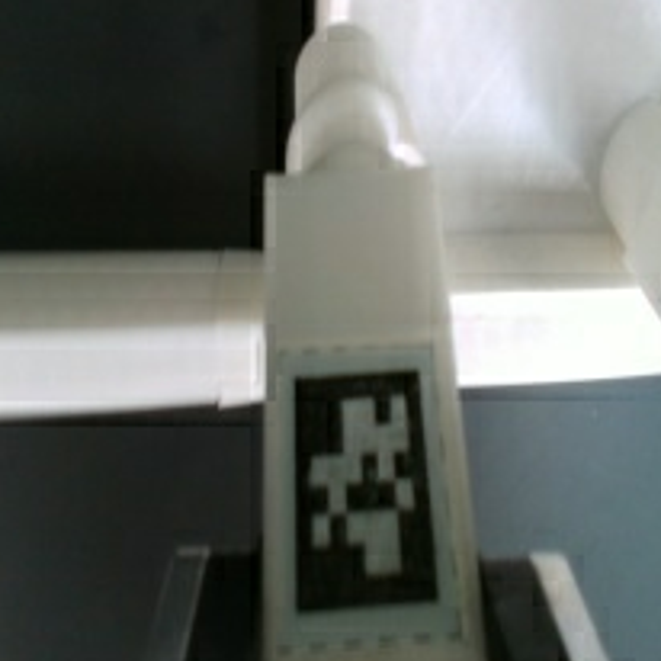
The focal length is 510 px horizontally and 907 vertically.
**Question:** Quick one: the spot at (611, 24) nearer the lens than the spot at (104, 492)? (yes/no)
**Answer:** yes

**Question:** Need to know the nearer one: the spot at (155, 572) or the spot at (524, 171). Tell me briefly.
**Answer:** Closer: the spot at (524, 171)

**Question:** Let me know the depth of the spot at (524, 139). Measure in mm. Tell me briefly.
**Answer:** Somewhere near 205 millimeters.

